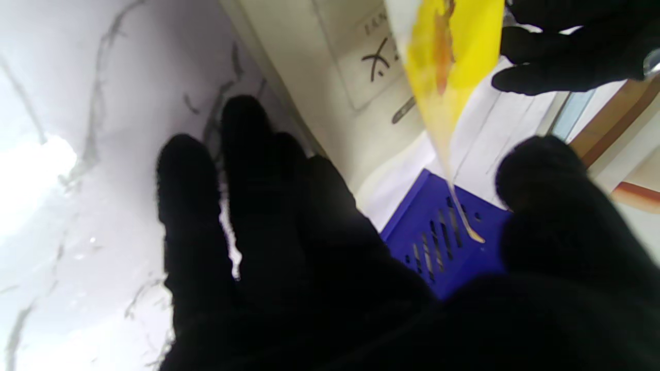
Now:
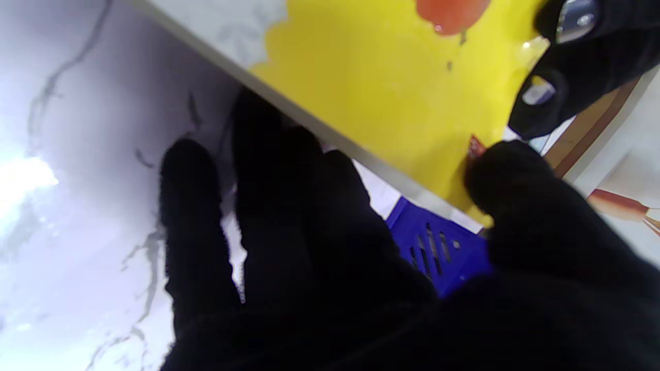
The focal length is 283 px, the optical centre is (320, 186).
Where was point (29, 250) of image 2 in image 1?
[90, 181]
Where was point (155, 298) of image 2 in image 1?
hidden
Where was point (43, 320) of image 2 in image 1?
[97, 250]
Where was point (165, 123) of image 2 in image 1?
[210, 72]
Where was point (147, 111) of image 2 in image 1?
[195, 57]
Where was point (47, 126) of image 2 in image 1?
[111, 63]
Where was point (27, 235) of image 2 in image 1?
[89, 166]
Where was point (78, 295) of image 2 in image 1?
[128, 230]
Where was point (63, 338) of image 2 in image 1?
[113, 271]
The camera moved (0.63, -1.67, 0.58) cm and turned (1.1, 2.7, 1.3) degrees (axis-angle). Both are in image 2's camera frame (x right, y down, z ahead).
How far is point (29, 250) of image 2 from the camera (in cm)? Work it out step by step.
Match in image 1: (90, 181)
Lens distortion: too large to triangulate
Depth ≈ 7.9 cm
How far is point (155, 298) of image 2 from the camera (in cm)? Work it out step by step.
Match in image 1: hidden, so can't triangulate
Depth ≈ 11.5 cm
